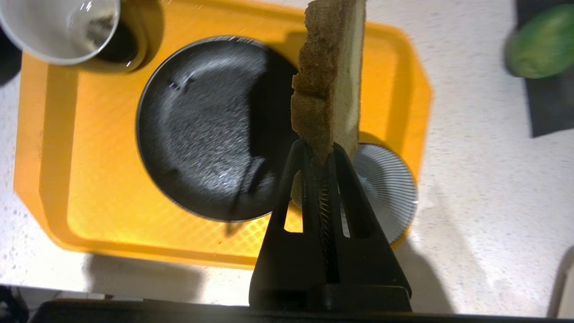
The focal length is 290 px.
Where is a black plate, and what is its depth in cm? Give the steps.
Position in the image: (206, 130)
Opposite edges: (185, 209), (247, 38)
Size in pixels = √((247 − 185)² + (209 − 38)²) = 182 px
True size ≈ 20.0 cm
Distance = focal length × true size ÷ size in pixels = 290 × 20.0 ÷ 182 = 31.9 cm
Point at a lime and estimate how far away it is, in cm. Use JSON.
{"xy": [542, 41], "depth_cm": 31.8}
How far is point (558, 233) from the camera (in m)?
0.40
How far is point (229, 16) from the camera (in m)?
0.33
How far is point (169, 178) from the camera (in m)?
0.33
